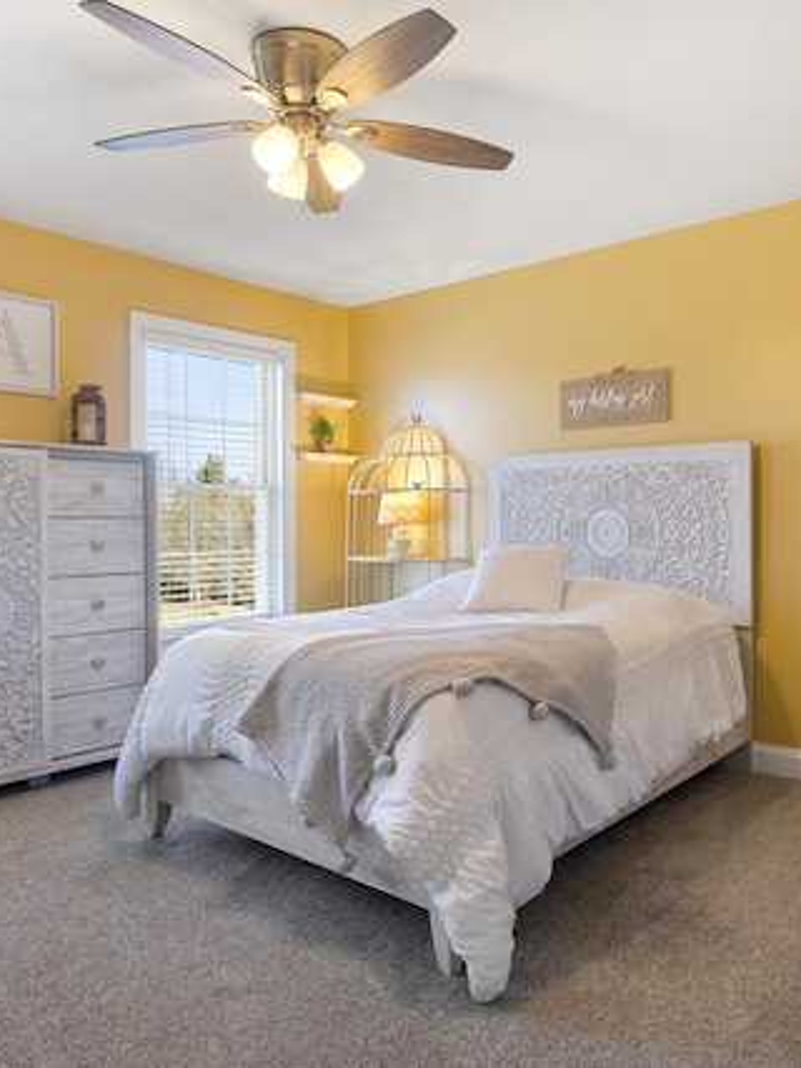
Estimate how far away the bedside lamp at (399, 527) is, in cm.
480.5
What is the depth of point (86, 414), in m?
3.938
